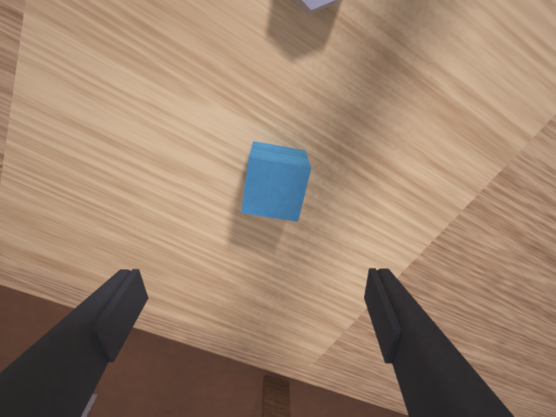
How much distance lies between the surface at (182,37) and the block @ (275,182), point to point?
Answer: About 0.111 m, straight-line.
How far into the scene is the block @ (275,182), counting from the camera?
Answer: The depth is 0.188 m.
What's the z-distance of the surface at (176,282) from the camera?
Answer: About 0.279 m from the camera.
